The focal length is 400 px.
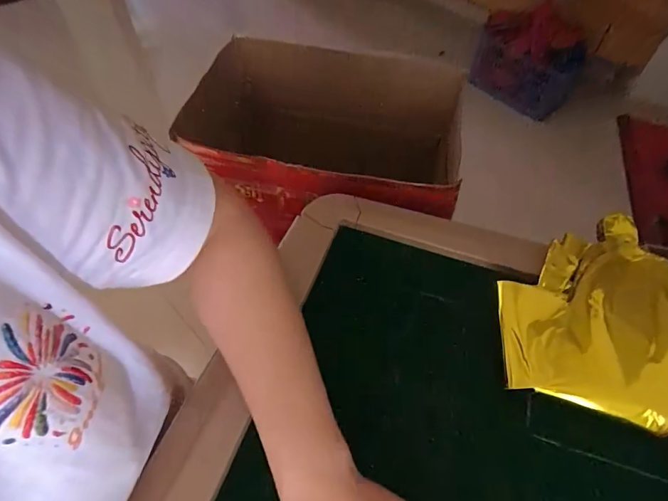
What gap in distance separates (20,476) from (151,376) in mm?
102

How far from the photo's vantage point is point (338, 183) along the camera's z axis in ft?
1.723

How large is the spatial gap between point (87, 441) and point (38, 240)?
0.115 m

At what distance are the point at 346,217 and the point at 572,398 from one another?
0.909 feet

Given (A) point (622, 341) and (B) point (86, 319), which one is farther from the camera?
(A) point (622, 341)

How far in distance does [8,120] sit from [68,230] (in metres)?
0.054

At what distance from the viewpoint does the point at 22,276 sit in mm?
196

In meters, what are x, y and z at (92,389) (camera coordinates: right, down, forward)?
(-0.134, 0.077, 0.233)

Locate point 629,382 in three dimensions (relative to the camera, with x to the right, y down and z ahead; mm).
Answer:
(256, 114, 335)

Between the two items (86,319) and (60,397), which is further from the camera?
(86,319)

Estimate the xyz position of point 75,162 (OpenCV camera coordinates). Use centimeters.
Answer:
(-12.2, -4.2, 19.8)

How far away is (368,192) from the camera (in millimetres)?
521

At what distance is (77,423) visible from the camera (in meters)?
0.224

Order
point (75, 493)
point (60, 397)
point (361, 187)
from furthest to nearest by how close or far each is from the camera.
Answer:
point (361, 187) > point (75, 493) > point (60, 397)

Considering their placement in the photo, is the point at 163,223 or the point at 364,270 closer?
the point at 163,223

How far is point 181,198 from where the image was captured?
0.247 meters

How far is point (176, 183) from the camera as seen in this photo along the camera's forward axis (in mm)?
251

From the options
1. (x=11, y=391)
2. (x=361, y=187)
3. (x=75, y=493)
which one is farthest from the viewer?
(x=361, y=187)

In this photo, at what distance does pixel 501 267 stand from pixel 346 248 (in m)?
0.171

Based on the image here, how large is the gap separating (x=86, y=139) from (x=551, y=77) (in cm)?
45.8

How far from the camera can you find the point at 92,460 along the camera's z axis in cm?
23.9

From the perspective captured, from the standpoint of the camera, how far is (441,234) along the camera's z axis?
1.457 ft

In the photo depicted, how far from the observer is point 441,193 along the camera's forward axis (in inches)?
19.90
